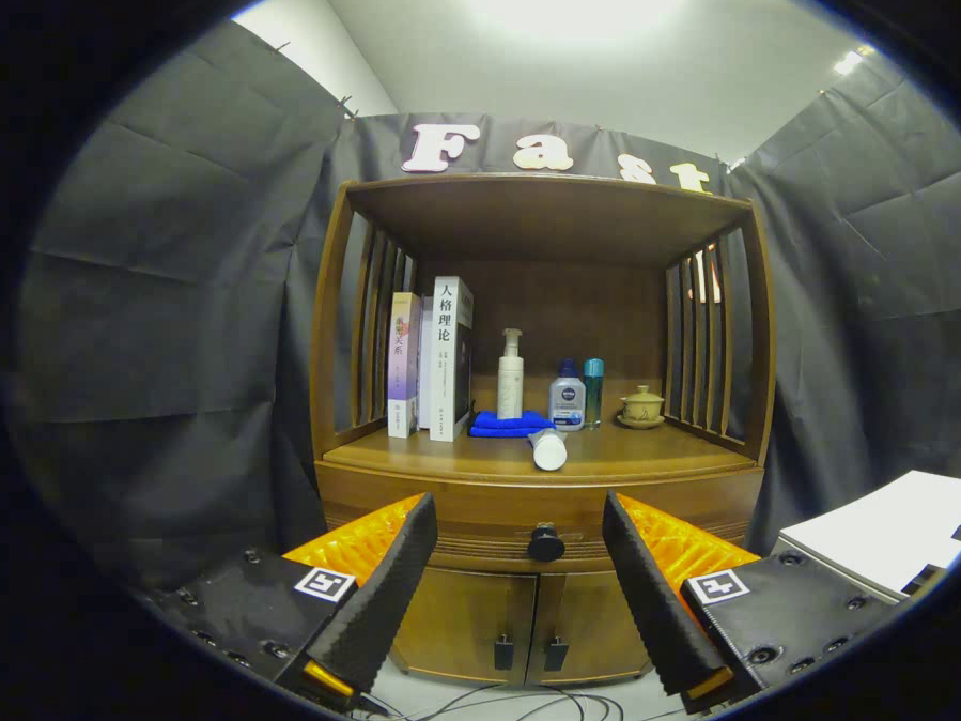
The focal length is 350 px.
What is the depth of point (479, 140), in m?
1.127
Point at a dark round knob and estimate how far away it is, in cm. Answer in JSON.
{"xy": [547, 546], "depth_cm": 30.5}
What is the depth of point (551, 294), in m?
0.723
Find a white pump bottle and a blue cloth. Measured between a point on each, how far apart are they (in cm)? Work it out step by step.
White pump bottle: at (509, 364), depth ≈ 60.0 cm
Blue cloth: at (491, 428), depth ≈ 53.0 cm
Offset in the image plane ≈ 11.6 cm
Depth offset = 60.0 − 53.0 = 7.0 cm
Straight-line distance = √(offset in the image plane² + depth offset²) = √(11.6² + 7.0²) = 13.5 cm
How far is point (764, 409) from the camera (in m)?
0.366
